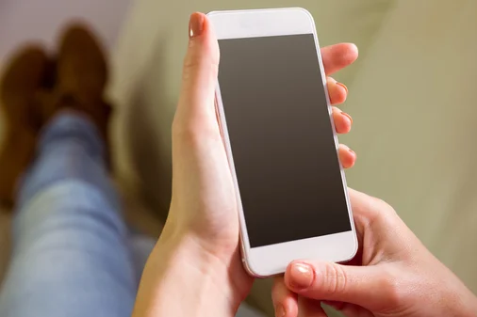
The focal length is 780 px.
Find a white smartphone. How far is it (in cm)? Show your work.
Position in the image: (282, 140)
Opposite edges: (257, 10), (301, 257)
Span in pixels = sqrt((301 - 257)**2 + (257 - 10)**2) = 251 px
Real span ~ 13.2 cm
Distance = focal length * real span / span in pixels = 780 * 13.2 / 251 = 41.0 cm
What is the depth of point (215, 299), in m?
0.392
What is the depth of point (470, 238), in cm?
43.5
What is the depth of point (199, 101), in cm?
37.4
